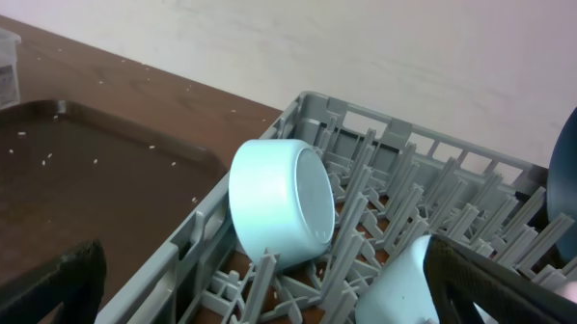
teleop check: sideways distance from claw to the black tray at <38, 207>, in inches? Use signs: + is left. 9
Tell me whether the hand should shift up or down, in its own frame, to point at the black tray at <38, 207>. down
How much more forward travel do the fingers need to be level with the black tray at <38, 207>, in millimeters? 173
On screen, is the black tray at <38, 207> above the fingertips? yes
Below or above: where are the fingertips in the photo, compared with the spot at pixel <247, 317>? above
